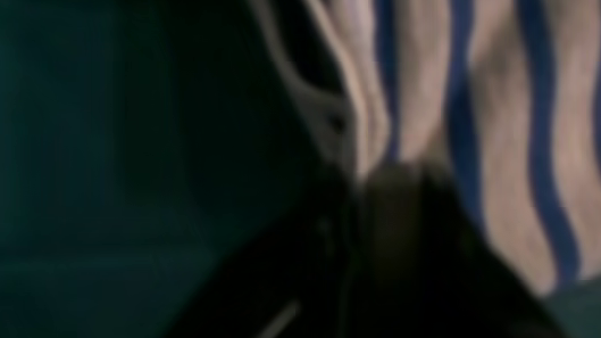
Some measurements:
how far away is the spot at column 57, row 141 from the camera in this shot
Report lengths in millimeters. 128 mm.
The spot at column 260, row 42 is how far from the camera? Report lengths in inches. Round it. Roughly 5 in.
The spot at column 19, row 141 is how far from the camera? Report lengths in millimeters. About 128 mm.
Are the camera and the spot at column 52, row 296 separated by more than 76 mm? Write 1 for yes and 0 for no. 1
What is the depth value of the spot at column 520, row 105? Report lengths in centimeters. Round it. I'd say 14 cm.
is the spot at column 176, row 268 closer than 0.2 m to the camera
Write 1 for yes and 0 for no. 1
